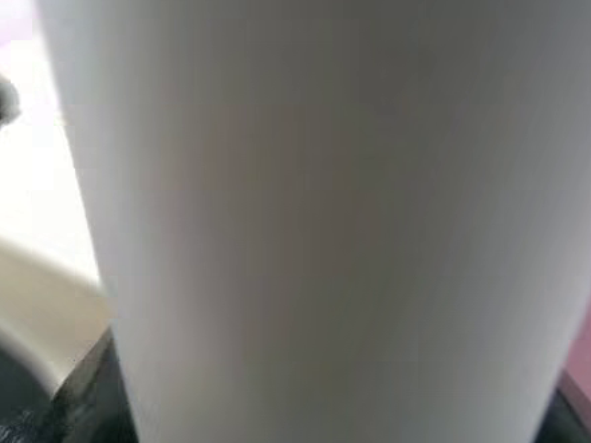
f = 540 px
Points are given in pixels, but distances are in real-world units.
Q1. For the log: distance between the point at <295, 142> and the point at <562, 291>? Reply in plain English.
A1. ~0.033 metres

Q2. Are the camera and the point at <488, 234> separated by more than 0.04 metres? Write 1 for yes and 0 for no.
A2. 1

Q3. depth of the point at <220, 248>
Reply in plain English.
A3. 0.052 metres, roughly.

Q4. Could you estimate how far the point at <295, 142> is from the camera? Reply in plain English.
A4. It's roughly 0.047 metres from the lens.

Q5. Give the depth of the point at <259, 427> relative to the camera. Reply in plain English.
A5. The camera is 0.061 metres from the point at <259, 427>.

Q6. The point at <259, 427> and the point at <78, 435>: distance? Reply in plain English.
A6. Around 0.022 metres, point to point.

